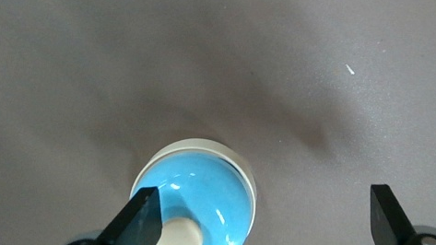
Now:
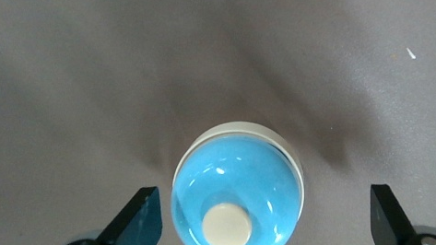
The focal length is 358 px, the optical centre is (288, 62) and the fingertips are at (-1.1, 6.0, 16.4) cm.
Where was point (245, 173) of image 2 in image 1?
[198, 187]
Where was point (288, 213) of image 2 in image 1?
[238, 222]
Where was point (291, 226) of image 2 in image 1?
[244, 233]
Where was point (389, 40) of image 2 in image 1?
[330, 58]
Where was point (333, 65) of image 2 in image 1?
[284, 81]
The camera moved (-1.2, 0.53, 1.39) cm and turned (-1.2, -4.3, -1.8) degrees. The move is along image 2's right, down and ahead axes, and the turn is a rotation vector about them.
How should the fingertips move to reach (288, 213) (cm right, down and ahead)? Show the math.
Same point in image 1: (238, 222)
Lens distortion: small
With the camera's turn undone = (238, 222) rotated by (1.2, 4.3, 1.8) degrees = (261, 211)
Parallax in x = 261 − 288 = -27 px
Pixels from centre = 261 − 288 = -27 px
Depth = (focal length × move right − pixels from centre × move ahead) ÷ parallax = (358 × (-1.2) − (-27) × 1.39) ÷ (-27) = (-429.6 − (-37.53)) ÷ (-27) = -392.07 ÷ (-27) = 14.5 cm
Right of the camera = (x − centre x) × depth ÷ focal length = (288 − 288) × 14.5 ÷ 358 = 0.0 cm
Down from the camera = (y − centre y) × depth ÷ focal length = (213 − 62) × 14.5 ÷ 358 = 6.1 cm
Offset = (right, down, depth) − fingertips = (0.0, 6.1, 14.5) − (-1.1, 6.0, 16.4) = (1.1, 0.1, -1.9) cm
Would the fingertips close on that exact spot? yes
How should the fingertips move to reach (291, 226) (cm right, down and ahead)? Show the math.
Same point in image 1: (244, 233)
Lens distortion: small
With the camera's turn undone = (244, 233) rotated by (1.2, 4.3, 1.8) degrees = (266, 222)
Parallax in x = 266 − 291 = -25 px
Pixels from centre = 266 − 288 = -22 px
Depth = (focal length × move right − pixels from centre × move ahead) ÷ parallax = (358 × (-1.2) − (-22) × 1.39) ÷ (-25) = (-429.6 − (-30.58)) ÷ (-25) = -399.02 ÷ (-25) = 16.0 cm
Right of the camera = (x − centre x) × depth ÷ focal length = (291 − 288) × 16.0 ÷ 358 = 0.1 cm
Down from the camera = (y − centre y) × depth ÷ focal length = (226 − 62) × 16.0 ÷ 358 = 7.3 cm
Offset = (right, down, depth) − fingertips = (0.1, 7.3, 16.0) − (-1.1, 6.0, 16.4) = (1.2, 1.3, -0.4) cm
Would the fingertips close on that exact spot? maybe
